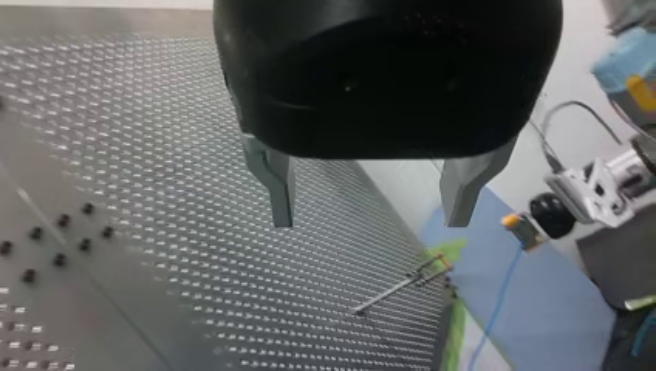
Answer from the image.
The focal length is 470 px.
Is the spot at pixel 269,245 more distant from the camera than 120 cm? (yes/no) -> No
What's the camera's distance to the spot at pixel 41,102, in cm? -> Approximately 49.6 cm
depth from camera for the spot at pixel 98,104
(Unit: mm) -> Approximately 559 mm
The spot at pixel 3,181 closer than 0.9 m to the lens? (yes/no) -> Yes
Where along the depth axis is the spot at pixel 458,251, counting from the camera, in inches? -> Approximately 43.8 in
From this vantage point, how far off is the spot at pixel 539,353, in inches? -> Approximately 50.4 in
